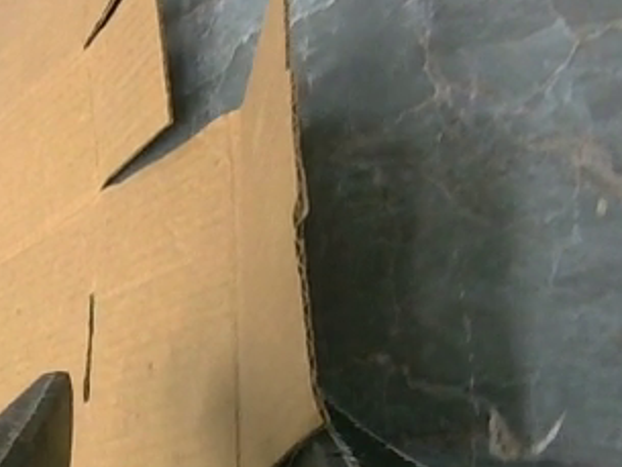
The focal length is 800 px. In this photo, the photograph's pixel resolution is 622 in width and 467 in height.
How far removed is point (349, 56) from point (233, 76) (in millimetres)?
36

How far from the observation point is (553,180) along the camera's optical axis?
0.136 meters

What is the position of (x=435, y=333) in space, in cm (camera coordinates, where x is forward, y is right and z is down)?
(14.0, 2.1, 1.7)

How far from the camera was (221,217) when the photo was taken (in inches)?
7.02

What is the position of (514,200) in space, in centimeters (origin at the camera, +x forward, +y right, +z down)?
(13.9, 3.3, -0.5)

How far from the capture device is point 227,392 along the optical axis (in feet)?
0.525

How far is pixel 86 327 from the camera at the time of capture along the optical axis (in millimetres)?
199

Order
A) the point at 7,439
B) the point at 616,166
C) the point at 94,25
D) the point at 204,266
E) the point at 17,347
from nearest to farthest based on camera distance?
the point at 7,439 < the point at 616,166 < the point at 204,266 < the point at 17,347 < the point at 94,25

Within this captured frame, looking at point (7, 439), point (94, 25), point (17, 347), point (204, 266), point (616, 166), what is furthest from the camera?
point (94, 25)

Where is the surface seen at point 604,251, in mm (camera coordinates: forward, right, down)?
(127, 43, 3)

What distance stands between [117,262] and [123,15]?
75mm

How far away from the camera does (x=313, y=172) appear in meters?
0.171

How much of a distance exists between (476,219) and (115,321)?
0.306ft

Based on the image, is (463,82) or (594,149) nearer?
(594,149)

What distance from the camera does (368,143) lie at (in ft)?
0.538

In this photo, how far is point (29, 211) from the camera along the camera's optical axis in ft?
0.784

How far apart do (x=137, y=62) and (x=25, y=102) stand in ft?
0.222

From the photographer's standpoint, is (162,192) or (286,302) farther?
(162,192)

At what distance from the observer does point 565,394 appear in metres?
0.123

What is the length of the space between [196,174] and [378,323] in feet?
0.209

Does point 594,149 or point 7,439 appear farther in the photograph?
point 594,149

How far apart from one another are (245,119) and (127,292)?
2.07 inches

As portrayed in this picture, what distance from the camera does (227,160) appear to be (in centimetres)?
18.3
